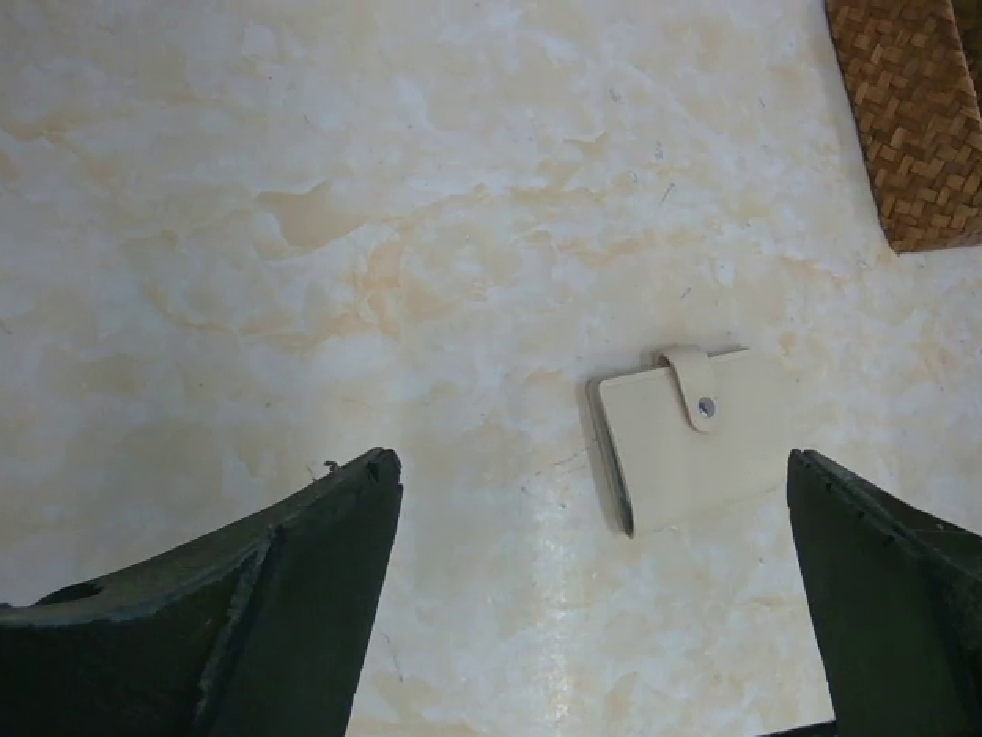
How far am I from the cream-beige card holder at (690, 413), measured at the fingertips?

Approximately 18.7 cm.

